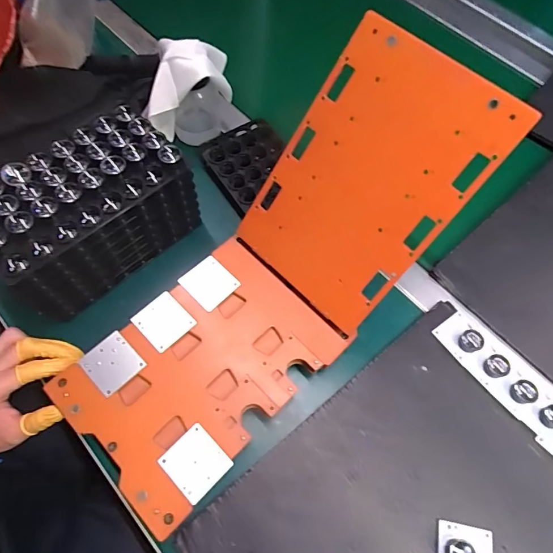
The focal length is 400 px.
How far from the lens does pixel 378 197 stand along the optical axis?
0.36 metres

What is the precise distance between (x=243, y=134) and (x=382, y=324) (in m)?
0.30

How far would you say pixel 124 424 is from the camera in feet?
1.17

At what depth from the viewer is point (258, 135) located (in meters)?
0.52

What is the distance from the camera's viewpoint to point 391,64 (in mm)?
330

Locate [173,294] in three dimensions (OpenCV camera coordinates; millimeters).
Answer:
(-105, 19, 409)

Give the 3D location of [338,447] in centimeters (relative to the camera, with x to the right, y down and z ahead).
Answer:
(5.9, 16.3, 38.2)

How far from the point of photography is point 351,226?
0.37 meters

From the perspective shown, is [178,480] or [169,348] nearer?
[178,480]

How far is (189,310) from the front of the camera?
0.40 meters

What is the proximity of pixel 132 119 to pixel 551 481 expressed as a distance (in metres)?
0.53

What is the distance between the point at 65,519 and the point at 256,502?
0.952ft

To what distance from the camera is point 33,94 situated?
536 millimetres

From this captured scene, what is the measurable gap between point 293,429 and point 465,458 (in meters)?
0.17

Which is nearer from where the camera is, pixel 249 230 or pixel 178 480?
pixel 178 480

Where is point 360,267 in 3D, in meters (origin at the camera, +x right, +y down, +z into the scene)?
(0.077, -0.008, 0.373)

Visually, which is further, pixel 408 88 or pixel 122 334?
pixel 122 334

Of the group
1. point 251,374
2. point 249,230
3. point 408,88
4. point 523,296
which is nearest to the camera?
point 408,88

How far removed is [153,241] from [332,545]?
13.32 inches

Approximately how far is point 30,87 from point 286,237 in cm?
41.6

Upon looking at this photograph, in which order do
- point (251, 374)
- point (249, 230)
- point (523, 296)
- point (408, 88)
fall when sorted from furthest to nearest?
point (523, 296) > point (249, 230) > point (251, 374) > point (408, 88)

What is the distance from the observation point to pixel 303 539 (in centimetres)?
34.6

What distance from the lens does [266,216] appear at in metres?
0.41
